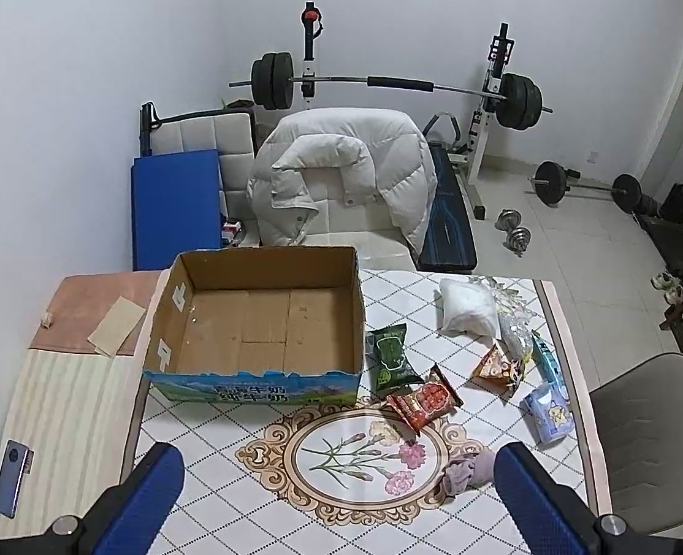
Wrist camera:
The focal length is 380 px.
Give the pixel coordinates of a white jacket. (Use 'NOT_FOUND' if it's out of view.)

x=341, y=176

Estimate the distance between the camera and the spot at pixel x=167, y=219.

around 110 cm

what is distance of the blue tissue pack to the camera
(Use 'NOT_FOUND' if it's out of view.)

around 53 cm

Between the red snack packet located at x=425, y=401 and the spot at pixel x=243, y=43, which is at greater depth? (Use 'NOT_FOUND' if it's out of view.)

the spot at pixel x=243, y=43

